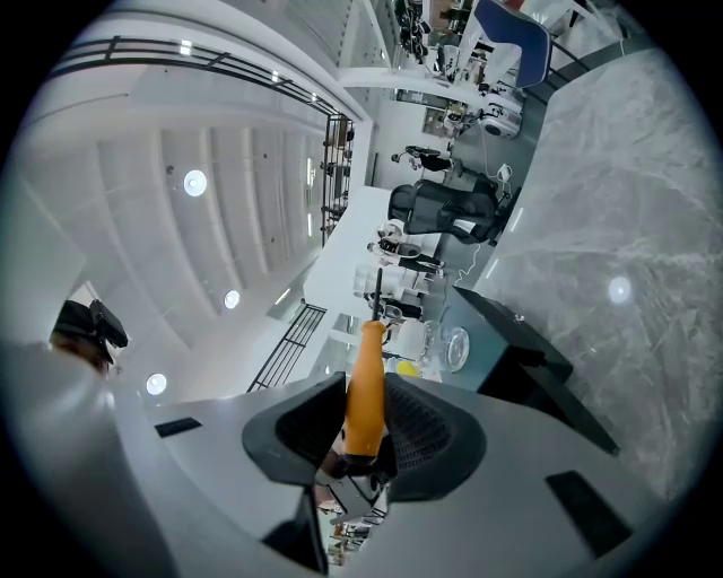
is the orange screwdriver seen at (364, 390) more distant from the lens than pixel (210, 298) no
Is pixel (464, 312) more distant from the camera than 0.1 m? yes
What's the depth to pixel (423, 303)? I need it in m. ~4.09 m
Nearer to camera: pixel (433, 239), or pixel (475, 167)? pixel (475, 167)
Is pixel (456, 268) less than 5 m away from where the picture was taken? yes
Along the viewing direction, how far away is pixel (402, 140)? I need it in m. ~4.07 m
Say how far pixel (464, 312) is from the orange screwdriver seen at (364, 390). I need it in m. ~0.26 m
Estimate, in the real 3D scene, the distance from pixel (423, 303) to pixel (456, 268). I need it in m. ~1.71 m
